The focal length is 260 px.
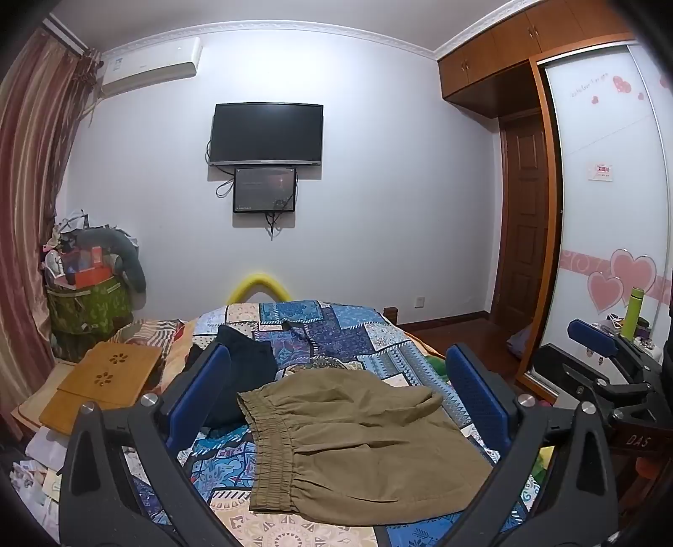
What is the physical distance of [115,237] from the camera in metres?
1.194

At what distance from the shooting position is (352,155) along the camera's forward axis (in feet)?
5.522

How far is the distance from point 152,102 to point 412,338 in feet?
7.113

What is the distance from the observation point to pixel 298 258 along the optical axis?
174.6 cm

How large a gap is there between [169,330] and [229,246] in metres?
0.770

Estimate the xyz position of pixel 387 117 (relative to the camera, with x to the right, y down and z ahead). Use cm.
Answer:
(37.8, -115.7, 168.0)

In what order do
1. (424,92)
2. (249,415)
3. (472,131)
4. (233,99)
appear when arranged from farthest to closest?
(472,131) → (424,92) → (233,99) → (249,415)

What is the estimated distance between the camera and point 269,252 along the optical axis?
168.7 cm

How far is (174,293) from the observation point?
1.554 m

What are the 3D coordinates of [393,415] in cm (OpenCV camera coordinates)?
(11.0, 28.5, 44.9)

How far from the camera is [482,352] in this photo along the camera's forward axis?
5.651 ft

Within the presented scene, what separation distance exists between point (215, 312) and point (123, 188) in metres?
1.296

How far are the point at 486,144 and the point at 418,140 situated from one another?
0.844 m

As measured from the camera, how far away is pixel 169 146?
1.332 meters

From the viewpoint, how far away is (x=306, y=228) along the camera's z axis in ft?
5.637

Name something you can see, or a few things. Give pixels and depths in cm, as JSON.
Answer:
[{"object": "blue patchwork-patterned quilt", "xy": [379, 337], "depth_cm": 85.8}, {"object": "gathered elastic waistband", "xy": [273, 459], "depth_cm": 28.3}, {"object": "crumpled dark navy garment", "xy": [244, 370], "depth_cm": 63.0}, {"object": "white wall", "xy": [400, 211], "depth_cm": 187.1}, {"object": "black flat television", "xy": [267, 133], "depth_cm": 143.9}]

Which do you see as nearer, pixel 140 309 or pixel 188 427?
pixel 188 427

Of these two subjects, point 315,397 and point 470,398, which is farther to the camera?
point 315,397
